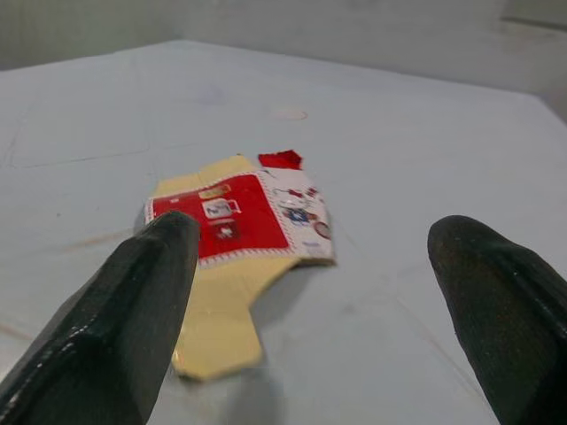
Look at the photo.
Q1. I wonder if the point at (130, 272) is further away from the camera than the carton at pixel (236, 227).
[A] Yes
[B] No
A1. [B]

Q2. How far do you reckon the point at (304, 127) is from the carton at pixel (236, 227)?
[A] 26.3 in
[B] 5.6 in
[C] 15.7 in
[D] 9.3 in
A2. [D]

Q3. Estimate the real-world distance between the point at (355, 31) and the point at (82, 203).
[A] 20.3 in
[B] 69.1 in
[C] 45.9 in
[D] 30.5 in
A3. [D]

Q4. How far into the scene is the point at (267, 319), counting from the camera?
[A] 1.5 in
[B] 15.4 in
[C] 3.3 in
[D] 7.1 in
A4. [D]

